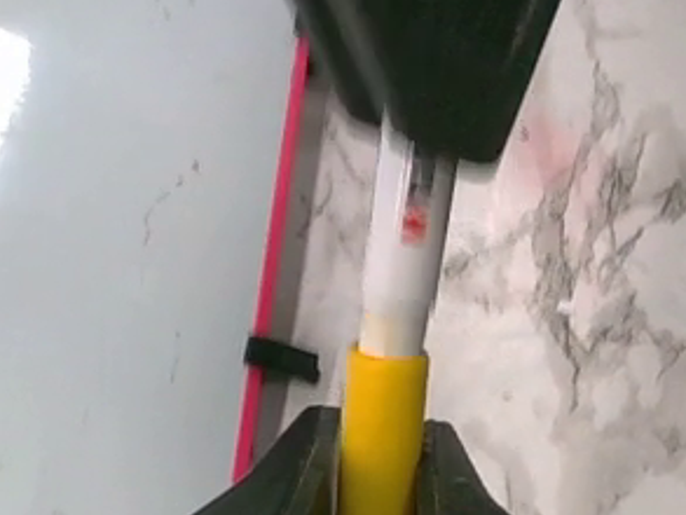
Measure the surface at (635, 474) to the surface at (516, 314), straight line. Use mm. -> 83
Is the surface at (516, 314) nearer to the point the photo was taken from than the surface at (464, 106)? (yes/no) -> no
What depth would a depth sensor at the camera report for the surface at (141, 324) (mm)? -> 368
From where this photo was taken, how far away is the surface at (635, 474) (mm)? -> 357
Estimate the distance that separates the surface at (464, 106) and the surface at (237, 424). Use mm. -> 284
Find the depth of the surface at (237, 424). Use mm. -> 370
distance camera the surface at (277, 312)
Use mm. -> 413
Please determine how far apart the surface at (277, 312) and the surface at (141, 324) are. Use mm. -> 67
